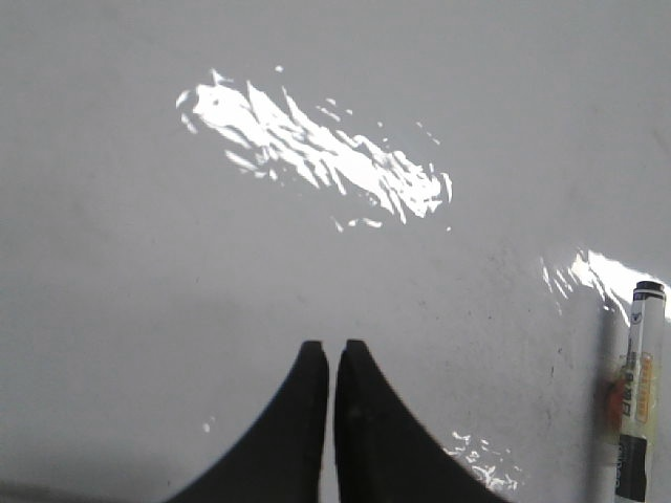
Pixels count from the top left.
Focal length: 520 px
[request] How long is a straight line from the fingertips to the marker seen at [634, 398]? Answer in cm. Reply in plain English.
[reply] The gap between the jaw tips and the marker seen at [634, 398] is about 21 centimetres.
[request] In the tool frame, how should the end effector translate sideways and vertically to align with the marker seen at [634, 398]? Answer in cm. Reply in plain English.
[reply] The sideways and vertical offset from the gripper's axis to the marker seen at [634, 398] is 15 centimetres to the right and 10 centimetres down.
